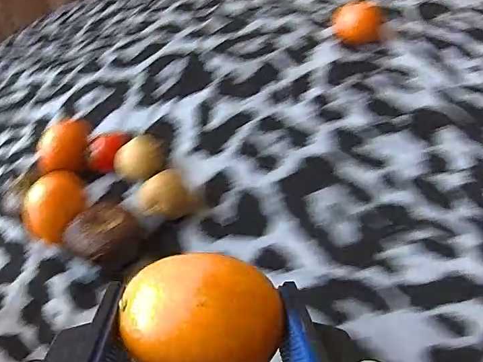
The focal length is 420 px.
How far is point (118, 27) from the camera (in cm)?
45.5
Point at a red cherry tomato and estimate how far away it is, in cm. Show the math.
Pixel: (103, 148)
Edge pixels: (93, 170), (114, 132)
Size in the image = √((114 - 93)² + (170 - 132)²) = 43 px
Real size ≈ 2.8 cm
Depth = focal length × real size / size in the image = 420 × 2.8 / 43 = 27.3 cm
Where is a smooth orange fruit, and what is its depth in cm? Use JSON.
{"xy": [62, 148], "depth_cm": 26.3}
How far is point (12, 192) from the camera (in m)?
0.254
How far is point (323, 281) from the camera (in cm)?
18.0
